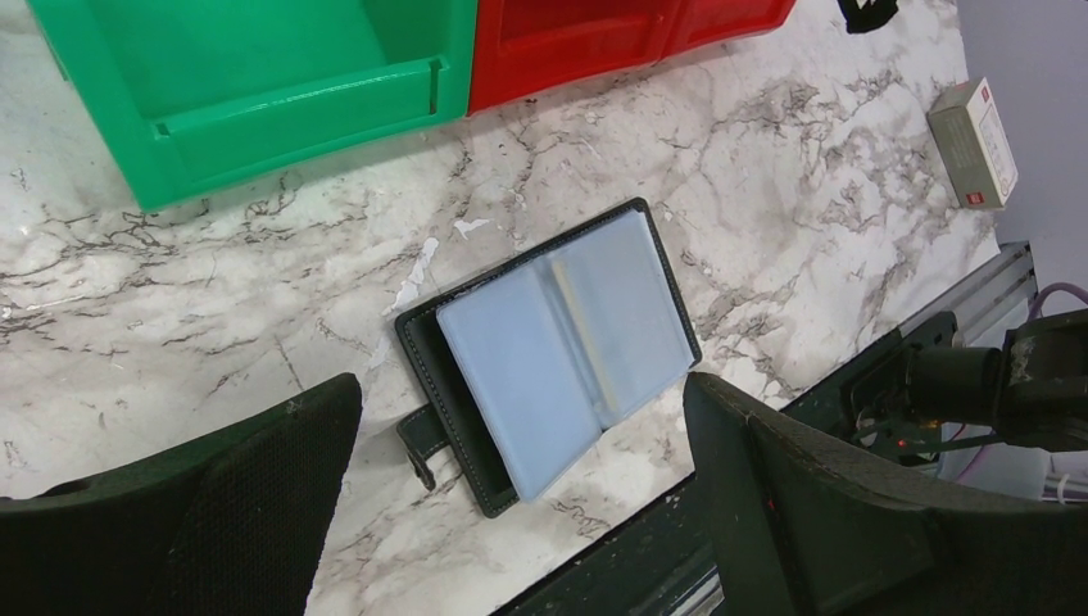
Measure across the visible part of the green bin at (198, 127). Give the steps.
True size ~ 12.1 cm
Opposite edges: (86, 105), (466, 105)
Size in the image = 466 - 86 = 380 px
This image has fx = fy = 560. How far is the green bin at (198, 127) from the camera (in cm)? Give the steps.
Distance from the camera = focal length * true size / size in the image = 560 * 12.1 / 380 = 17.8 cm
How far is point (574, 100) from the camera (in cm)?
29.5
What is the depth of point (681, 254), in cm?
33.6
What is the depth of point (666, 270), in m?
0.32
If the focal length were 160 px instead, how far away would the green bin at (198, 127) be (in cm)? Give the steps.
Distance from the camera = focal length * true size / size in the image = 160 * 12.1 / 380 = 5.1 cm
